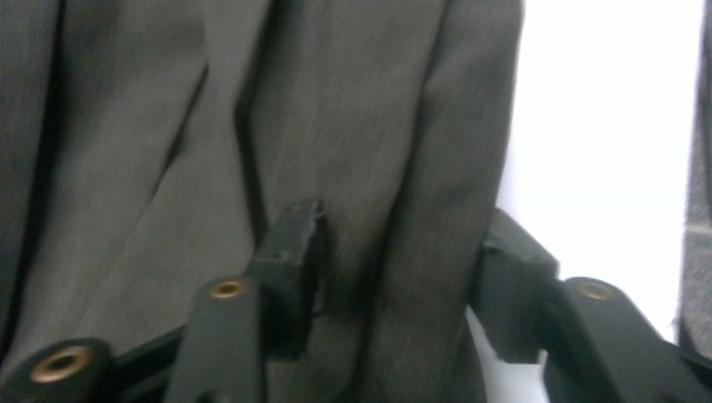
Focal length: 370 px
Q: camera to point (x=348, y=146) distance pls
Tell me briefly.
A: Depth: 11.5 cm.
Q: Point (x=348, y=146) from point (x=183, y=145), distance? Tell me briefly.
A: Estimated: 8.3 cm.
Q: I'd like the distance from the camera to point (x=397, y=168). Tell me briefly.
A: About 10.6 cm from the camera.
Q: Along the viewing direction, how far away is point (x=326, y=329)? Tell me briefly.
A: It's roughly 11.0 cm from the lens.
